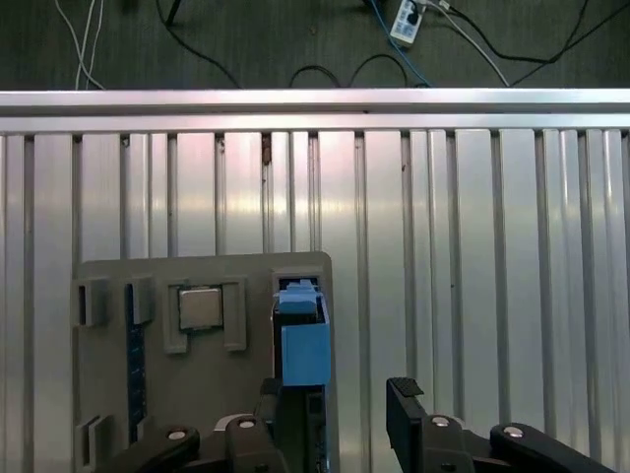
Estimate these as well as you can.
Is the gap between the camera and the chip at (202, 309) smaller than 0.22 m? no
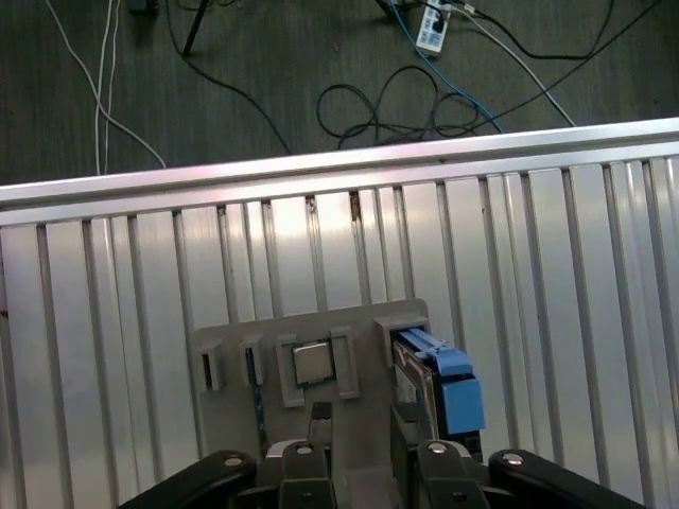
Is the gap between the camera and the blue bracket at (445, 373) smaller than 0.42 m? yes
